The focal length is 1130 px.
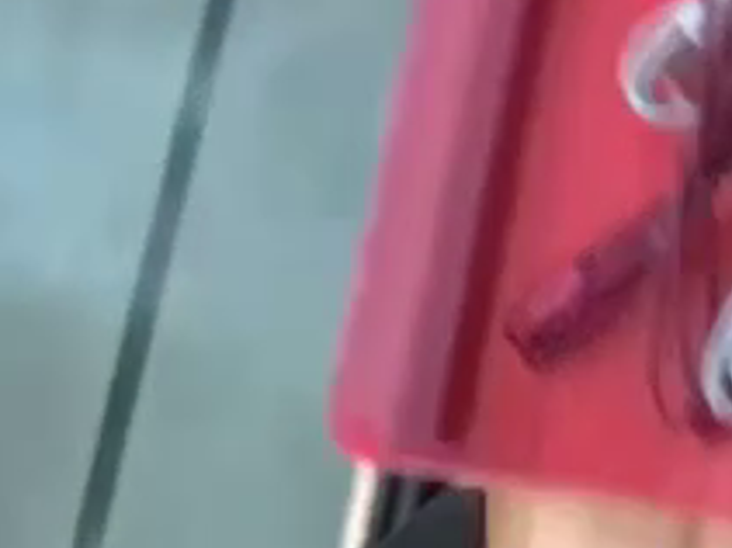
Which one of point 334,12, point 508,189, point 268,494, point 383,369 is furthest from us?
point 334,12

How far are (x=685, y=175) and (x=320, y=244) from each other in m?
1.345

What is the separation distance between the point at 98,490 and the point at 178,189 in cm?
50.2

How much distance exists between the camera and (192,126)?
1.951m

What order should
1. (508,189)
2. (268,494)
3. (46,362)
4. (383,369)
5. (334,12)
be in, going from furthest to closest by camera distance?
(46,362) → (334,12) → (268,494) → (508,189) → (383,369)

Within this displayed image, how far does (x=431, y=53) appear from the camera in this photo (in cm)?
38.0

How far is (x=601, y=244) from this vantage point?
0.365 m

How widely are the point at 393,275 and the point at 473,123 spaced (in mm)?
65

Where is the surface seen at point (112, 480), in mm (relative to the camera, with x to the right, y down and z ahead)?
(-390, 329, 1842)

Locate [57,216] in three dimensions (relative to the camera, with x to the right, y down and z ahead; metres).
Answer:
(-0.537, -0.097, 2.131)

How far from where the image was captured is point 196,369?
5.854 ft

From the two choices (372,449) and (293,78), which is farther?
(293,78)

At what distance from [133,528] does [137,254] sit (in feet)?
1.496

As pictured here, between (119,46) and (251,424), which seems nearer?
(251,424)

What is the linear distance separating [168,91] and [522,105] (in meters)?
1.679

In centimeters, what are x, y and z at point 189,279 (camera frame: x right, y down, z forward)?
(-27.0, 1.1, 185.2)

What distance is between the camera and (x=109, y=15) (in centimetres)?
220.2

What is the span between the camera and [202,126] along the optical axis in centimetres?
193.1

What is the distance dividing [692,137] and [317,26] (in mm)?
1521

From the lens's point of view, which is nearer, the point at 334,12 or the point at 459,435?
the point at 459,435

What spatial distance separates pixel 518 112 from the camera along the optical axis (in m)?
0.403

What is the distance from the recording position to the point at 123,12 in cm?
218.0

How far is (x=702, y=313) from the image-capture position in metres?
0.333
